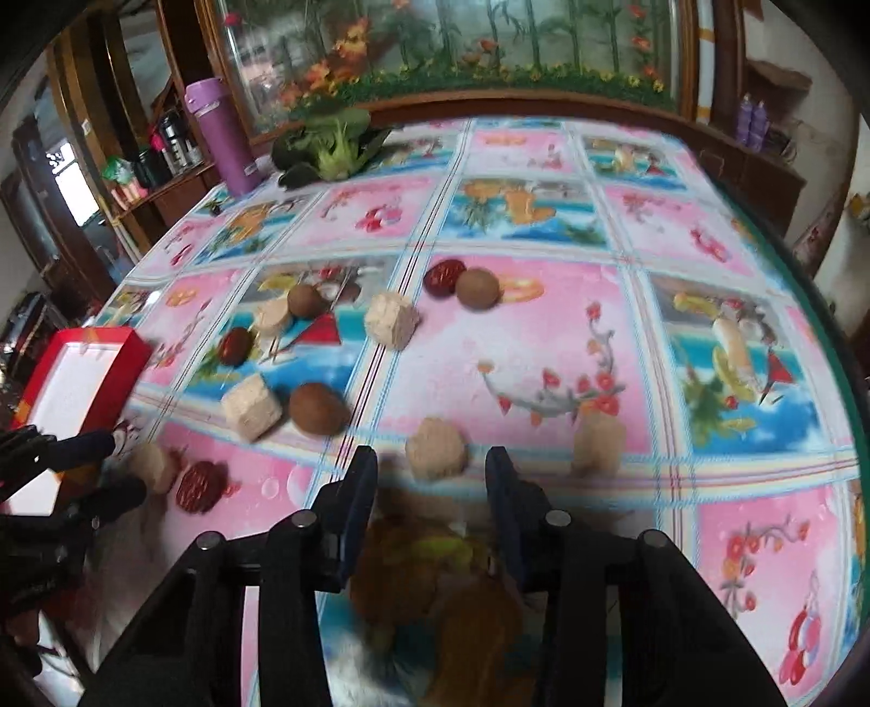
**Question:** The purple bottle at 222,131 is fixed. To meet it, should the pale round chunk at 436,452 go farther from the camera or closer to the camera? Pick one of those two.
[A] closer
[B] farther
**Answer:** B

**Question:** Would you say the pale round chunk is narrower than 12 mm?
[A] No
[B] Yes
**Answer:** A

**Question:** To drag the brown round fruit at 318,411 across to the purple bottle, does it go up or down in the image?
[A] up
[B] down
**Answer:** A

**Question:** Is the pale round chunk to the left or right of the purple bottle in the image?
[A] right
[B] left
**Answer:** A

**Question:** Vertical direction only, in the image: which way is the purple bottle from the pale round chunk, up or down?
[A] down
[B] up
**Answer:** B

**Question:** To get the purple bottle over to the brown round fruit at 318,411, would it have to move closer to the camera or farther from the camera?
[A] farther
[B] closer
**Answer:** B

